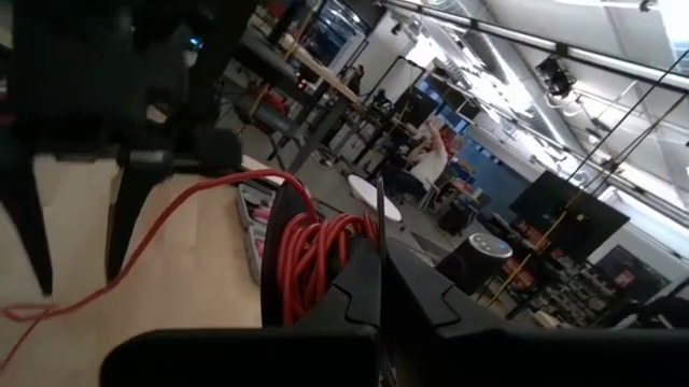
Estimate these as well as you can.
The camera depth at pixel (34,290) is 0.32 m.
From the viewpoint of this photo, pixel (448,111) is 5.33 m away.
The photo places pixel (395,214) at a depth of 2.05 m.
Weighing pixel (448,184) against pixel (538,251) for camera distance, the nearer is pixel (538,251).
